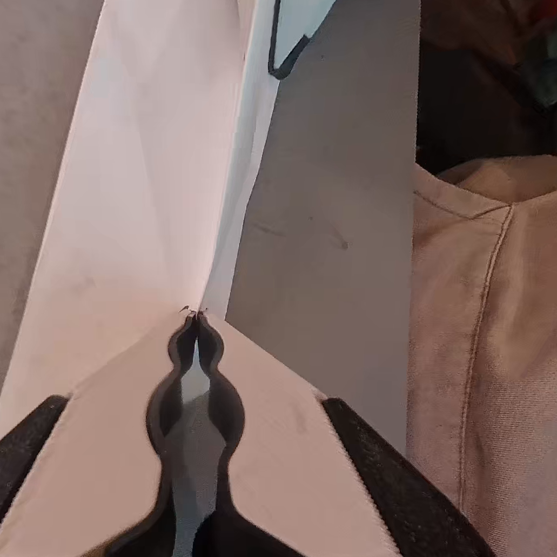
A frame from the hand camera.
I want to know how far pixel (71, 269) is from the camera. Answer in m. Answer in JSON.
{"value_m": 0.131}
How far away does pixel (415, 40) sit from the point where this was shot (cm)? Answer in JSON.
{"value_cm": 29.6}
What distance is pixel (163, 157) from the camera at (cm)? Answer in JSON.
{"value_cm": 16.5}
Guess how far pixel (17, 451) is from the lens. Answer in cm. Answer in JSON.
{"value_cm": 7.0}
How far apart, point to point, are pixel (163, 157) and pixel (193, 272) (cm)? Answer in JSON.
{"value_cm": 4.3}
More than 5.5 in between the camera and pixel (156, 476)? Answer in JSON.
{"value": false}
